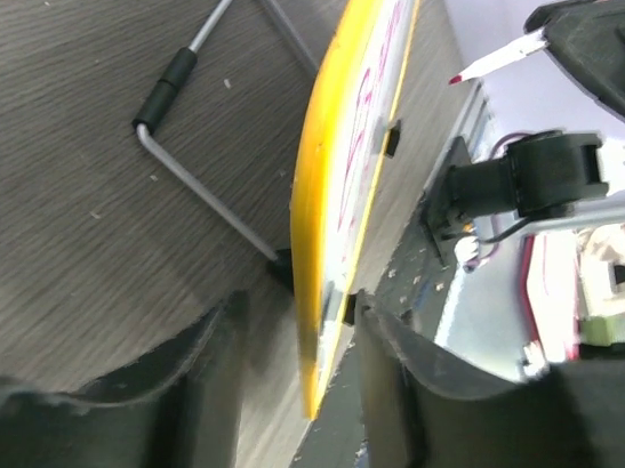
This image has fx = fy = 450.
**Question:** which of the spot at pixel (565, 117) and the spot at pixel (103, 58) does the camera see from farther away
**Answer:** spot at pixel (565, 117)

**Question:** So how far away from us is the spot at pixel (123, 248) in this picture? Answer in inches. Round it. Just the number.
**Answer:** 7

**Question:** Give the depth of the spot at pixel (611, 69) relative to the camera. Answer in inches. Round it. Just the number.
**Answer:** 9

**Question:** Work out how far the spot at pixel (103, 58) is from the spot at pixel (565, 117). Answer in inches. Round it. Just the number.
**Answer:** 28

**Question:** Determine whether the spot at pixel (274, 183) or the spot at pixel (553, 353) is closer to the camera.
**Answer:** spot at pixel (274, 183)

